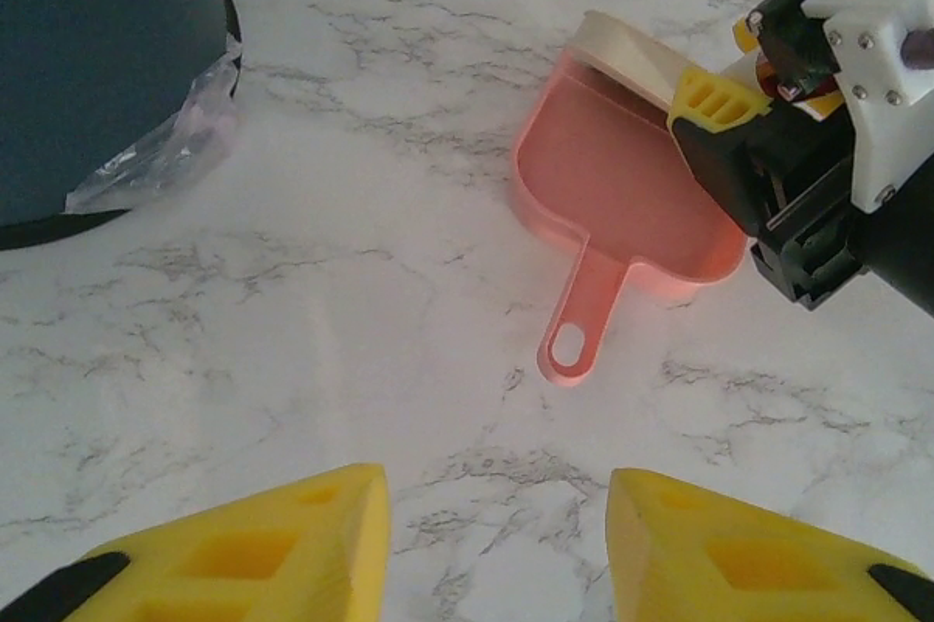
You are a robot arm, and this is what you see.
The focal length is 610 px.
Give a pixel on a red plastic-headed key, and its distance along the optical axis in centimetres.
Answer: not in frame
Find the pink dustpan and give the pixel.
Answer: [613, 188]
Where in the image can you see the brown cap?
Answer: not visible
